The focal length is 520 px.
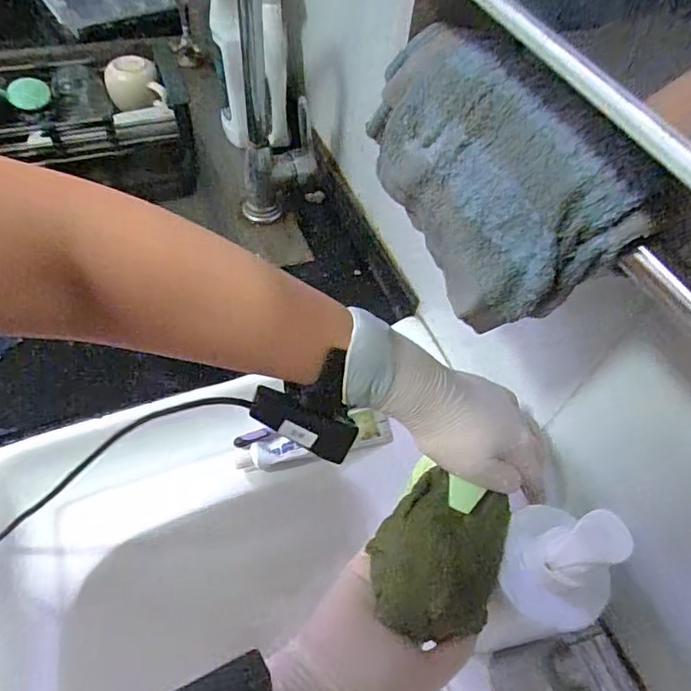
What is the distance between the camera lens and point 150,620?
19.02 inches

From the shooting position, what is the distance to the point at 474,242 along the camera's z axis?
266mm

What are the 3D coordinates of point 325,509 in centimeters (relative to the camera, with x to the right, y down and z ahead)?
(-2.0, 16.7, 53.2)

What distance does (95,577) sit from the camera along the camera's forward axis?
482 mm

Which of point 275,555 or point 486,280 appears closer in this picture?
point 486,280

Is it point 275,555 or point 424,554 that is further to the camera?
point 275,555

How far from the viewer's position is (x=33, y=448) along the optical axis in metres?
0.50

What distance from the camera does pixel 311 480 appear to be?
544 millimetres

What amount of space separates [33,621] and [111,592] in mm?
63

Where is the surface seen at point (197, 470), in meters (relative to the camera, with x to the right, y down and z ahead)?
(-0.154, 0.130, 0.541)

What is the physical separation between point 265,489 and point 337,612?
0.22 m

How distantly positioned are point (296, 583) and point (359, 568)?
0.19 metres

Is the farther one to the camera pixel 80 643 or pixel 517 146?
pixel 80 643

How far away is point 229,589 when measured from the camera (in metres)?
0.51

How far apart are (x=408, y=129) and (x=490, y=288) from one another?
0.371 feet

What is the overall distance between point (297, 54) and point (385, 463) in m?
0.58

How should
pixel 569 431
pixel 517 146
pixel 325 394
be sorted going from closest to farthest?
pixel 517 146 → pixel 325 394 → pixel 569 431

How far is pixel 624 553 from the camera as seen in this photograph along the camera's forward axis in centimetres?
27.2

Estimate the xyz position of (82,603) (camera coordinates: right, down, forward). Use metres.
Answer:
(-0.239, 0.235, 0.473)

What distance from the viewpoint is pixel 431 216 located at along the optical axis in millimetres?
300

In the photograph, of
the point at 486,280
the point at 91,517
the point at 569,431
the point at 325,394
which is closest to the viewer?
the point at 486,280

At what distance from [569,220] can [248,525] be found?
1.405 ft

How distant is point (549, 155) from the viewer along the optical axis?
22.6cm
